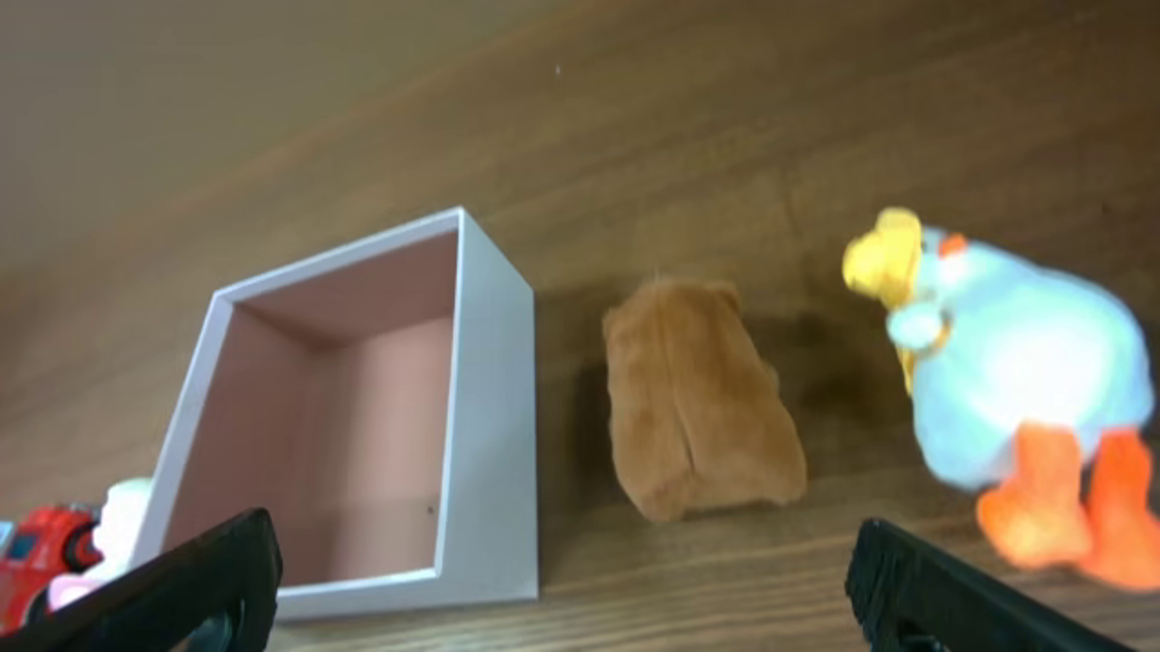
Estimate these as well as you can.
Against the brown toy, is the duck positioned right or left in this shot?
Right

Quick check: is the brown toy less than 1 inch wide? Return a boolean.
False

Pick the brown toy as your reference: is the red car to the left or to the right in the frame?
Left

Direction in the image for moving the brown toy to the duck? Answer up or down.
Up

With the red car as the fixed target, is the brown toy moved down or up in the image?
Down

